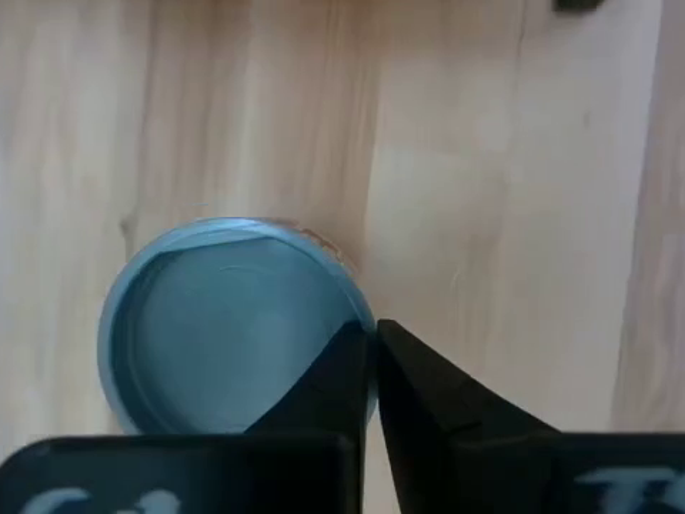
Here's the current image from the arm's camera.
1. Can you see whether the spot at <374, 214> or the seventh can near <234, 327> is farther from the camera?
the spot at <374, 214>
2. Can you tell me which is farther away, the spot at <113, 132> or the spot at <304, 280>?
the spot at <113, 132>
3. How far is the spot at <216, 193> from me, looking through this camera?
0.151 metres
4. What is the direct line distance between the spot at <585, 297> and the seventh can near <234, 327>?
0.113 metres
